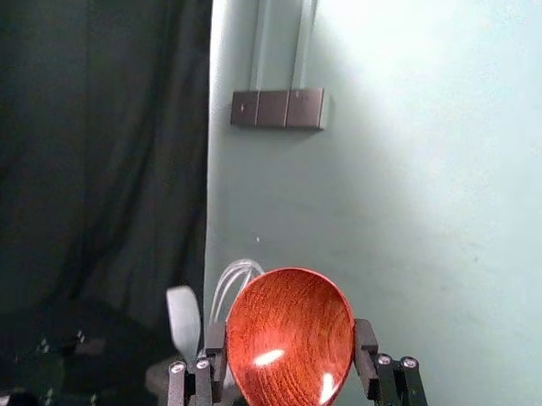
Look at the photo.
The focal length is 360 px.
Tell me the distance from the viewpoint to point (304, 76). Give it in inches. The camera is 34.5 inches from point (304, 76).
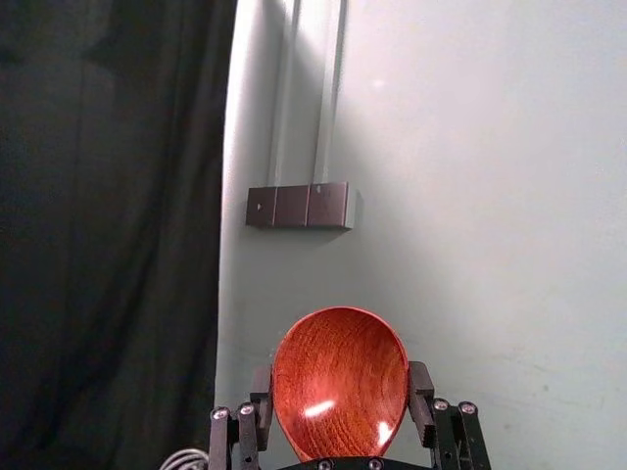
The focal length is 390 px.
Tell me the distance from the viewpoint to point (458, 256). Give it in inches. The camera is 25.9 inches from point (458, 256).
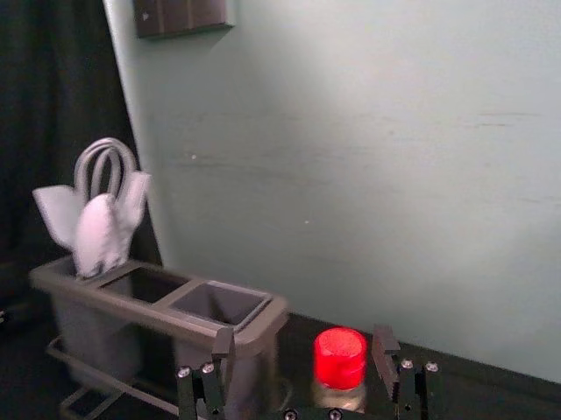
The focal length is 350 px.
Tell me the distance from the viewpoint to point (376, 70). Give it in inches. The camera is 25.9 inches from point (376, 70).
